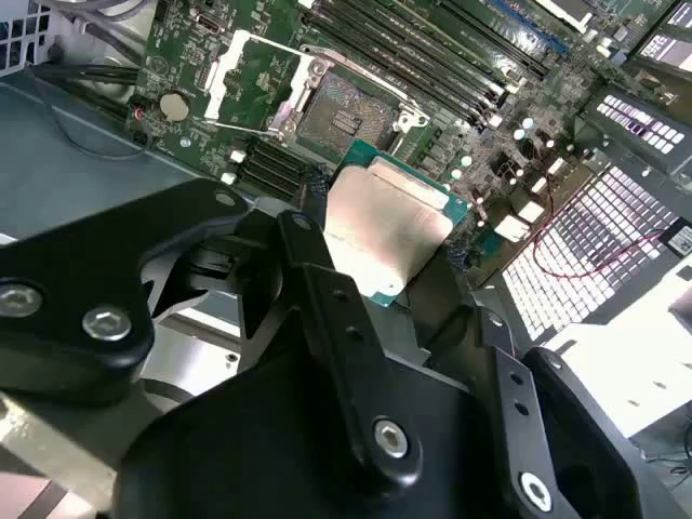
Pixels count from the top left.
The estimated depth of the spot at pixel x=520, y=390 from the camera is 3.5in.
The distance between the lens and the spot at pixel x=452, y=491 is 2.6in.
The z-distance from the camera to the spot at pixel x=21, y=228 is 8.3in.
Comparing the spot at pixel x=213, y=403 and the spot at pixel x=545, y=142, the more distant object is the spot at pixel x=545, y=142.
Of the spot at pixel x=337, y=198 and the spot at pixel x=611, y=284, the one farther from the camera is the spot at pixel x=611, y=284.
